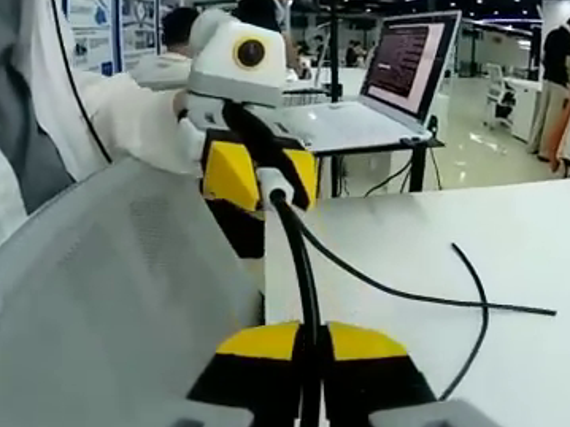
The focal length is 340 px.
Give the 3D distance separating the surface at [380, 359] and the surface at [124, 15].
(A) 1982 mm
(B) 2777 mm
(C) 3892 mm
B
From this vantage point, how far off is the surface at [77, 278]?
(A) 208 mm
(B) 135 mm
A
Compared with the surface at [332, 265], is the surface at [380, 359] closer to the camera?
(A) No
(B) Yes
B
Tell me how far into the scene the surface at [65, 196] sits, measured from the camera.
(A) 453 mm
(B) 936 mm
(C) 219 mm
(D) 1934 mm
C
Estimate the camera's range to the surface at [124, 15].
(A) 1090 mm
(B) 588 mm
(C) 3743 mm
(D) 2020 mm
D
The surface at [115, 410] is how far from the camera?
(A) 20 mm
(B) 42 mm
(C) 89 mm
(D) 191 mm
D
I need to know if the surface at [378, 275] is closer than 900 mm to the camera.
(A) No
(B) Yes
B
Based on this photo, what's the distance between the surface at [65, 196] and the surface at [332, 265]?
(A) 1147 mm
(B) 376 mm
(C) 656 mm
B
